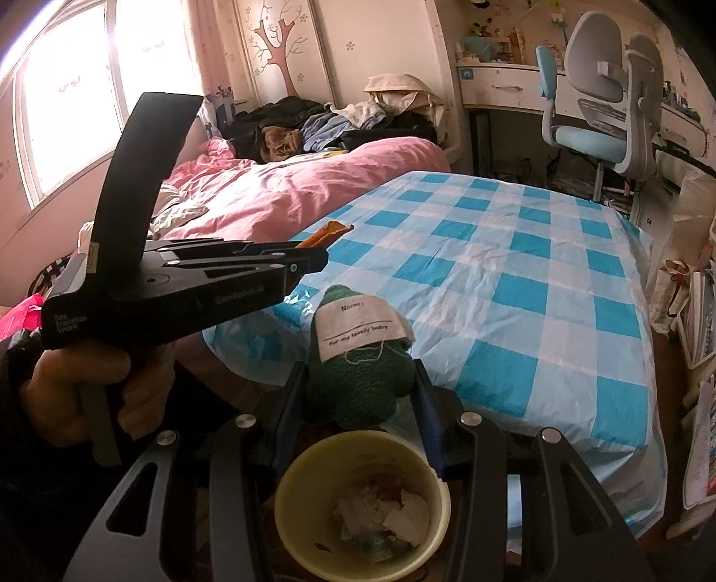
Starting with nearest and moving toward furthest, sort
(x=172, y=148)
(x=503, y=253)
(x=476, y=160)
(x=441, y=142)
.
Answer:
(x=172, y=148), (x=503, y=253), (x=441, y=142), (x=476, y=160)

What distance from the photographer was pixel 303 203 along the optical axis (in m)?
0.47

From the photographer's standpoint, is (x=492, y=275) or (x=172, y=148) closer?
(x=172, y=148)

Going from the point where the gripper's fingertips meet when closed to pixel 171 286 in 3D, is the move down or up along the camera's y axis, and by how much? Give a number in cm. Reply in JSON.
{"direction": "up", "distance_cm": 4.2}

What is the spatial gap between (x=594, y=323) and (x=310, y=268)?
254mm

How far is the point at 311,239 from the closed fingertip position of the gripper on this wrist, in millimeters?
109

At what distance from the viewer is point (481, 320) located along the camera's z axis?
0.733ft

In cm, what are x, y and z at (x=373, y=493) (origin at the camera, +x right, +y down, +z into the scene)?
(2.7, 34.0, 40.0)

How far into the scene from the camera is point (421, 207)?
436 millimetres

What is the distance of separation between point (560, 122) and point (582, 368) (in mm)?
974

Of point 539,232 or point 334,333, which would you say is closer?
point 334,333

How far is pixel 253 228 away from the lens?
404mm

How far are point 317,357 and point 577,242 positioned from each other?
0.38 metres

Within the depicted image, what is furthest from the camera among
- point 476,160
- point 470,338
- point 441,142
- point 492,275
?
point 476,160

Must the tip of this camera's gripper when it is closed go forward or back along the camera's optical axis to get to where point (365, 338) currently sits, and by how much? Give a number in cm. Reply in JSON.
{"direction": "back", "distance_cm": 2.8}

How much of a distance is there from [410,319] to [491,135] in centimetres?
161.3

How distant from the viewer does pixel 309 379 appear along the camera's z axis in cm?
10.2

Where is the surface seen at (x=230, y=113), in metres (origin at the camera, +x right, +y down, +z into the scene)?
(-0.745, -1.094, 1.201)

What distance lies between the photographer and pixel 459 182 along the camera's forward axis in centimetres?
50.6

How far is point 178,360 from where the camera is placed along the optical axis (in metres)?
0.30

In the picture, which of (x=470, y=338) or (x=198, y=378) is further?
(x=198, y=378)

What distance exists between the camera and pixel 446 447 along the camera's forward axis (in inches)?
2.57

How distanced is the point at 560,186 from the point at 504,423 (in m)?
1.44

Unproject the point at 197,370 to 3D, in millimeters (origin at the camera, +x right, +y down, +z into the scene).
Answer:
(-222, 96, 326)

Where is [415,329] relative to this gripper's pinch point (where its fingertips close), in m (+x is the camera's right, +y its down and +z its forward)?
(0.047, -0.013, 0.100)

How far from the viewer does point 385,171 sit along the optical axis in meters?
0.59

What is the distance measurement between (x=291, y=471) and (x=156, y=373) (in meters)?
0.26
